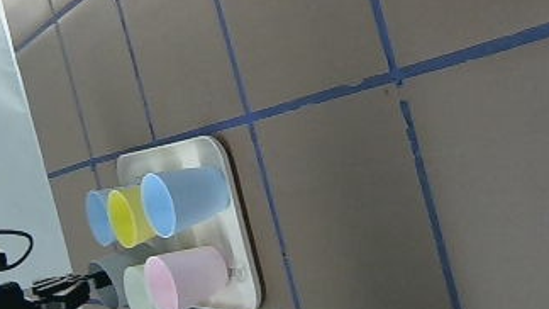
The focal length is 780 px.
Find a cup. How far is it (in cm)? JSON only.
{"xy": [187, 197], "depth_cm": 90.9}
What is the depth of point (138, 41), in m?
1.05
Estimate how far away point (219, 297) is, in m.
1.01
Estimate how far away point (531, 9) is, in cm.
55.1
